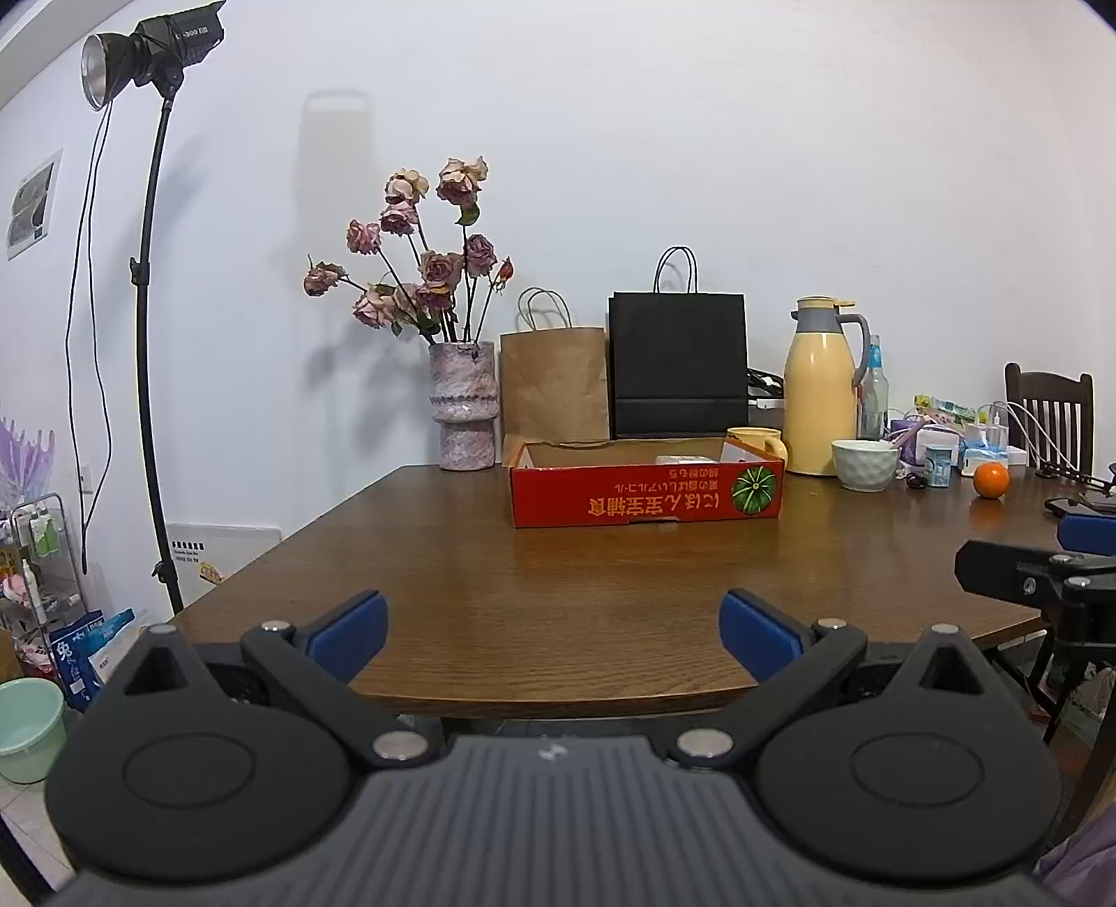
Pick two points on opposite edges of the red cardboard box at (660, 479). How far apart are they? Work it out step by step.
Physical size ≈ 32.1 cm
Edges: (511, 486), (783, 475)
Size in pixels = √((783 - 511)² + (486 - 475)²) = 272 px
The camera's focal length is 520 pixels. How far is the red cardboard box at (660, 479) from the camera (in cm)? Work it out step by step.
Distance from the camera = focal length · physical size / size in pixels = 520 · 32.1 / 272 = 61.4 cm
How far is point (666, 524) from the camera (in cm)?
58.8
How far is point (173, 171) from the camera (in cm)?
96.5
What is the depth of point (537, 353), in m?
0.983
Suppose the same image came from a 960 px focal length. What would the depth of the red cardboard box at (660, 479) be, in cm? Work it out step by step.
Distance from the camera = focal length · physical size / size in pixels = 960 · 32.1 / 272 = 113.3 cm
